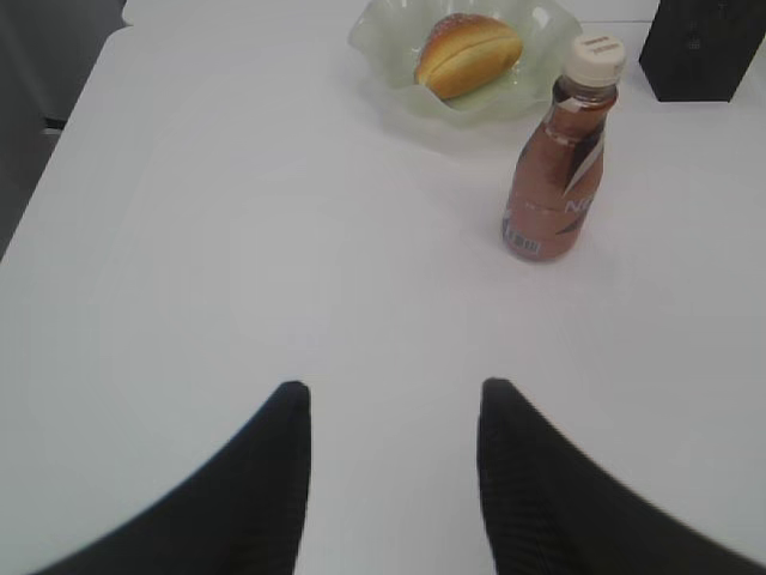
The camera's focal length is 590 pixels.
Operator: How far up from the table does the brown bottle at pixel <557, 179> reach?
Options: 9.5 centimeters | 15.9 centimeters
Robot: 15.9 centimeters
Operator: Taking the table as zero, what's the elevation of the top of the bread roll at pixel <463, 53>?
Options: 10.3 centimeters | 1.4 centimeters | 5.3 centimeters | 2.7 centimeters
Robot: 5.3 centimeters
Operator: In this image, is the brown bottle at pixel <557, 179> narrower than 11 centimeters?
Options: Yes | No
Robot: Yes
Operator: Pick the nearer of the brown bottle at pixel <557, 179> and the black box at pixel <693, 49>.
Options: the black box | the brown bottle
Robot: the brown bottle
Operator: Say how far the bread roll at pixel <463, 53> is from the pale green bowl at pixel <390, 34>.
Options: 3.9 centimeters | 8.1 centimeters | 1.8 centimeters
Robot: 8.1 centimeters
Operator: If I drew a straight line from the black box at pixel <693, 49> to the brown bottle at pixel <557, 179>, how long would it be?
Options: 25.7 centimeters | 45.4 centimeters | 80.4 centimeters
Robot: 25.7 centimeters
